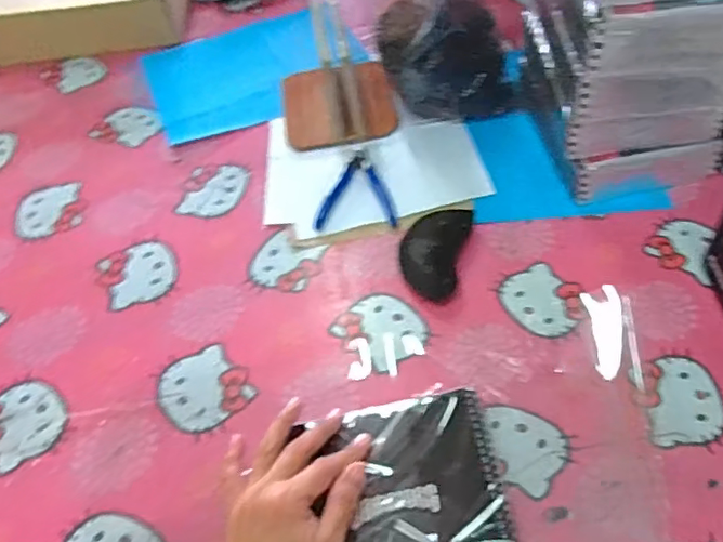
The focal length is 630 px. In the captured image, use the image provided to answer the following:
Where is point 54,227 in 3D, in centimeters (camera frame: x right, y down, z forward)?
(-33.2, -4.8, 72.9)

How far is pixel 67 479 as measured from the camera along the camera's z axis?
54.4 cm

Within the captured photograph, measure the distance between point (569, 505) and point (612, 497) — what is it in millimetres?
33

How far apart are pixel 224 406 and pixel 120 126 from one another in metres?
0.431

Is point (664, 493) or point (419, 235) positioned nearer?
point (664, 493)

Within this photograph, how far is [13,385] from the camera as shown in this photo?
0.610 meters

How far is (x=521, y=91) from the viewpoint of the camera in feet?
2.434

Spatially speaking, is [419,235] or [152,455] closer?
[152,455]

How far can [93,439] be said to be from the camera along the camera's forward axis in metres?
0.565

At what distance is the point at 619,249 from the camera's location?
600 millimetres

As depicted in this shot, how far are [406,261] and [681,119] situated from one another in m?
0.298

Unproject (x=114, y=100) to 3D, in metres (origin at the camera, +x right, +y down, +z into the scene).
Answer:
(-0.319, -0.224, 0.855)

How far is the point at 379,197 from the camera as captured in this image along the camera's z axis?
674mm

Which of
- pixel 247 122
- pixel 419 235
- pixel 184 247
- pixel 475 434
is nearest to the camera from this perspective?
pixel 475 434

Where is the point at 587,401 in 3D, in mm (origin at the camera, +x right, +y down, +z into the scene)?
(189, 110, 509)

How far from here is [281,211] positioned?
0.685 m

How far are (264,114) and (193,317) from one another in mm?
318

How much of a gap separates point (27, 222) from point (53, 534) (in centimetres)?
35.5

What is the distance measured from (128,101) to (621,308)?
670 mm

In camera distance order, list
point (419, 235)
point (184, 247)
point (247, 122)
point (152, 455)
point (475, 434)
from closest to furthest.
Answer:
point (475, 434) < point (152, 455) < point (419, 235) < point (184, 247) < point (247, 122)

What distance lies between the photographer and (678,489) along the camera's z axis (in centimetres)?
45.5

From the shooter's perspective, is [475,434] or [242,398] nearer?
[475,434]

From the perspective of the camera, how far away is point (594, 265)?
0.593m
